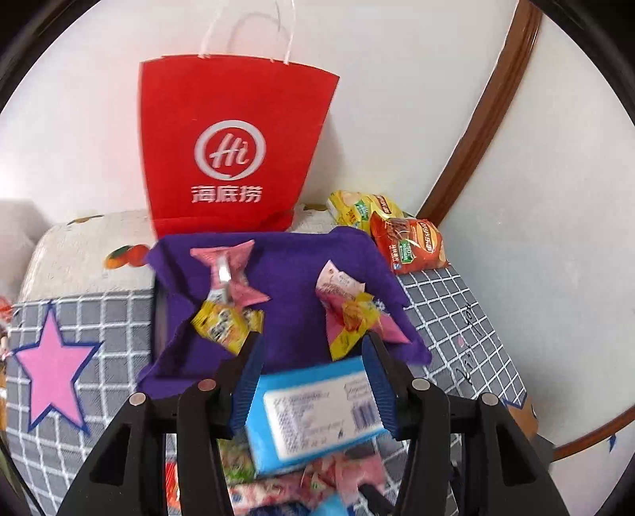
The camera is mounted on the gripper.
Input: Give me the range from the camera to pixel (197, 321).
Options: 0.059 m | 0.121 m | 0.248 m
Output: 0.248 m
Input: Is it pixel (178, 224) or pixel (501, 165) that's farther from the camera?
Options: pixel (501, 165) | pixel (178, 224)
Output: pixel (501, 165)
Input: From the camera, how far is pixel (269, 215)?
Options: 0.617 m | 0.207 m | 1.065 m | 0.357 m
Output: 0.357 m
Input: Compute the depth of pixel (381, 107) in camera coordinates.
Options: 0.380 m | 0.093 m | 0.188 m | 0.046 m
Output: 0.380 m
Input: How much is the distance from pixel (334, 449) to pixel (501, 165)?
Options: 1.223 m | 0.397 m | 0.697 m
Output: 0.697 m
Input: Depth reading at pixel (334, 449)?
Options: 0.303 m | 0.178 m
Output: 0.178 m
